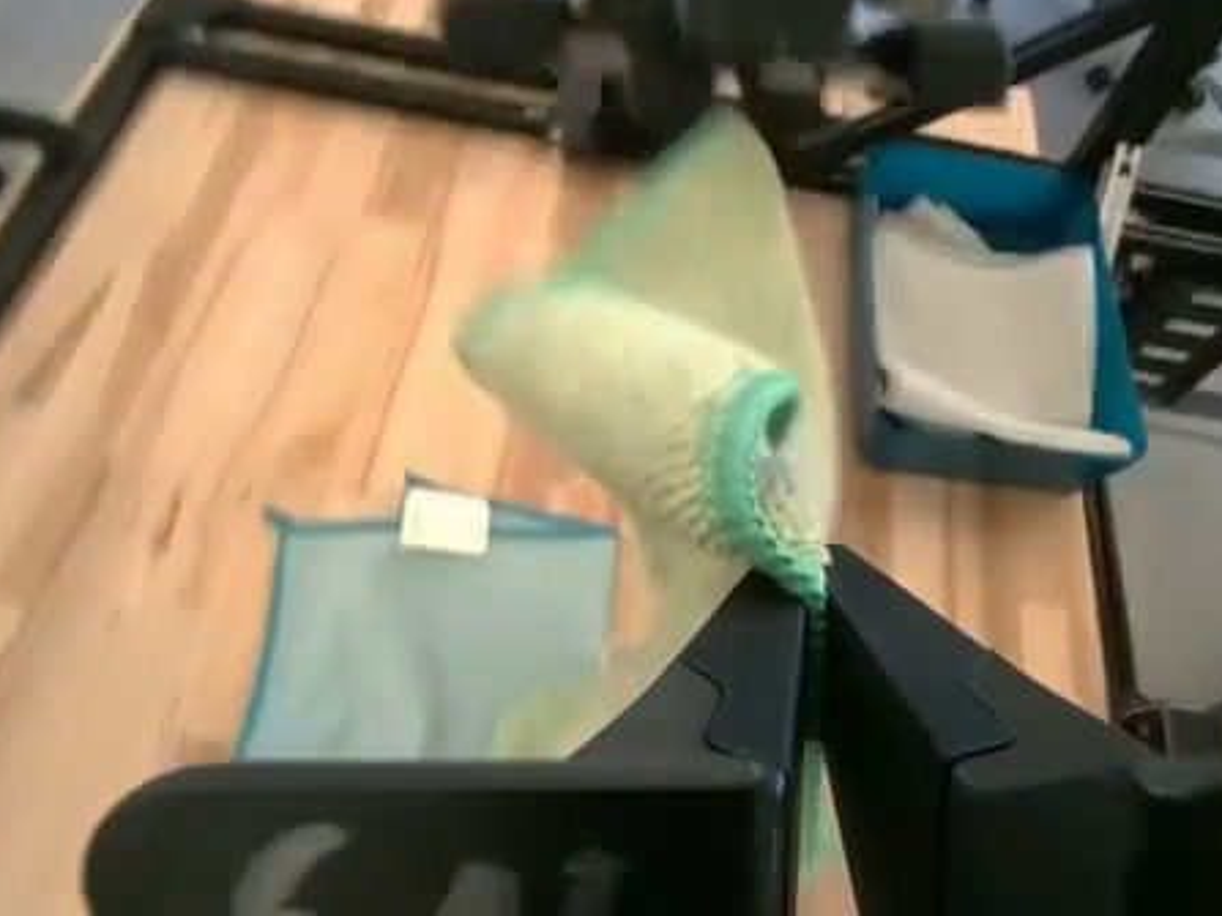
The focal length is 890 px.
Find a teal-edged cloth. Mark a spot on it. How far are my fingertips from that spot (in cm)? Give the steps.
Where the fingertips would meet: at (801, 587), depth ≈ 11.0 cm
Teal-edged cloth: at (416, 641), depth ≈ 49.9 cm
Ahead = object depth - fingertip depth = 49.9 - 11.0 = 38.9 cm
Right of the fingertips ≈ -18.1 cm
Down from the fingertips ≈ 9.9 cm
Distance = √(ahead² + right² + down²) = √(38.9² + (-18.1)² + 9.9²) = 44.0 cm
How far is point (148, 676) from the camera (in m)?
0.466
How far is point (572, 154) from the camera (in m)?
0.704
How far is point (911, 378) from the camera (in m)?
0.542
